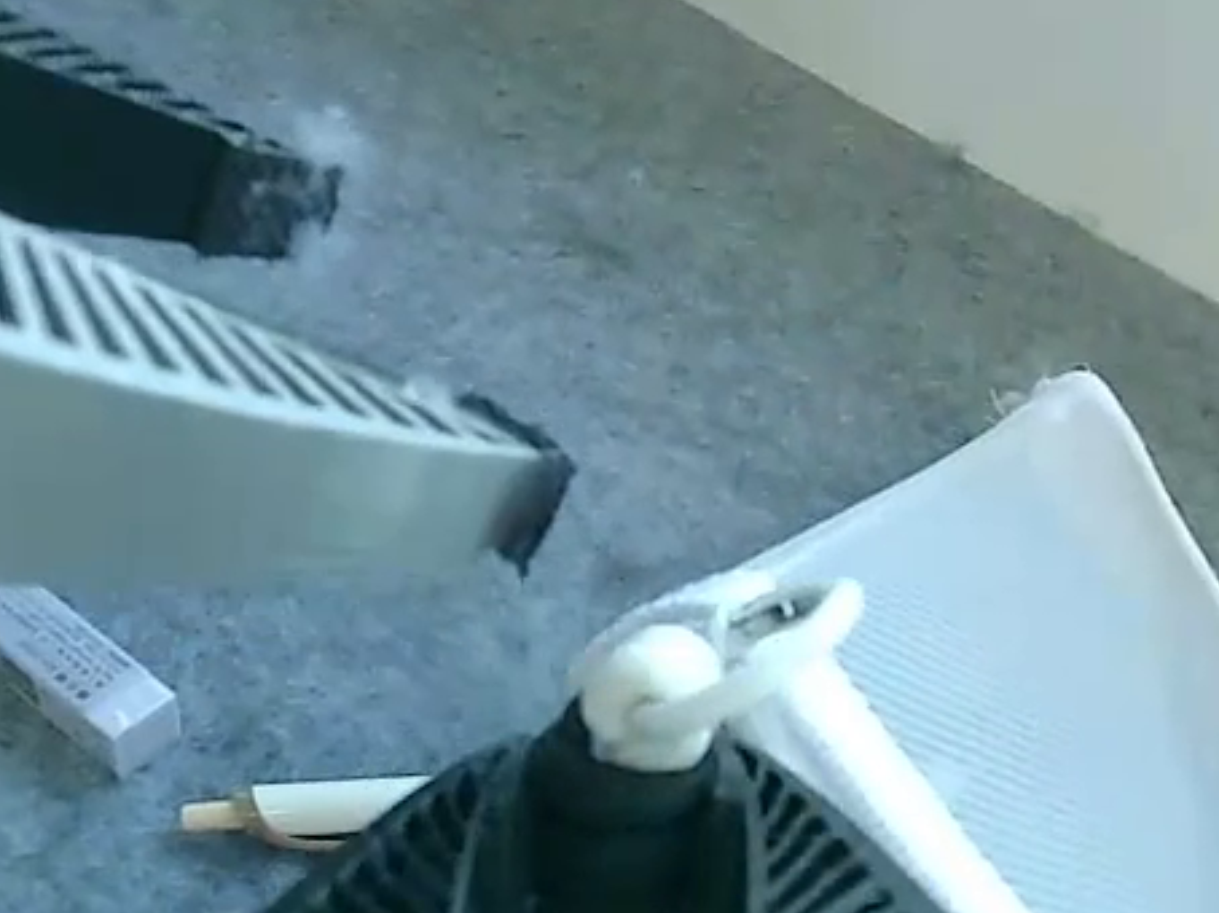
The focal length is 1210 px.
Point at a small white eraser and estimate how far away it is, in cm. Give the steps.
Position in the image: (63, 669)
Opposite edges: (35, 689), (87, 624)
Size in pixels = sqrt((87 - 35)^2 + (689 - 624)^2) = 83 px
True size ≈ 1.6 cm
Distance from the camera = focal length * true size / size in pixels = 1210 * 1.6 / 83 = 23.3 cm
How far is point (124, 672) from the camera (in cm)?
24.2
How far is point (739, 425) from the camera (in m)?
0.359
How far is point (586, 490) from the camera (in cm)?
32.7
